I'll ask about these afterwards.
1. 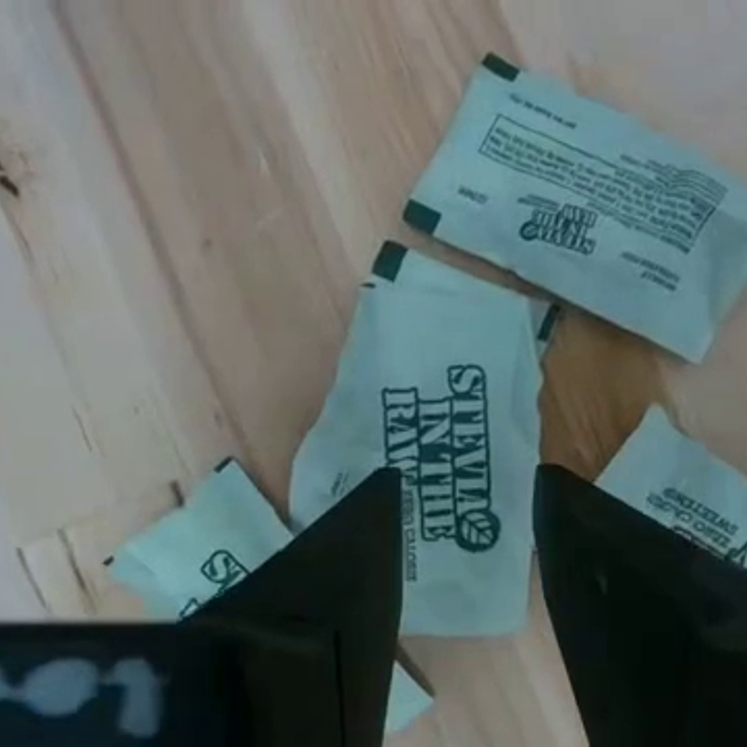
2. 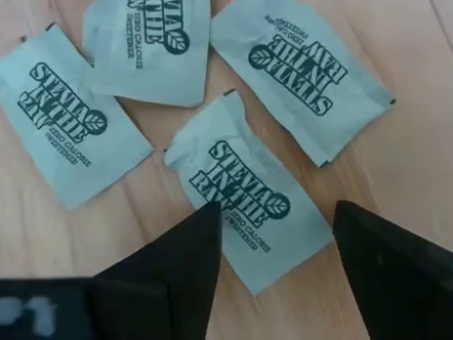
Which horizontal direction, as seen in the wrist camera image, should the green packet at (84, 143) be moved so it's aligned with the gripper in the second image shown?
Right.
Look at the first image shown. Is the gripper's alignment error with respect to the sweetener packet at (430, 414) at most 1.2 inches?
Yes.
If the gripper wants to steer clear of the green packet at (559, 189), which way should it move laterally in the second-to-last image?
Left.
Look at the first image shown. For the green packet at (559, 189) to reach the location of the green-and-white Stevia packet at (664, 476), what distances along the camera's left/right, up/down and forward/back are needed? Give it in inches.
Right by 1 inch, down by 2 inches, back by 0 inches.
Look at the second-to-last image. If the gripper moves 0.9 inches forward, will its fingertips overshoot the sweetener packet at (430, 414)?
Yes.
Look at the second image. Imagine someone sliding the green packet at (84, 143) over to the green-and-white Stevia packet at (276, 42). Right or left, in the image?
Right.
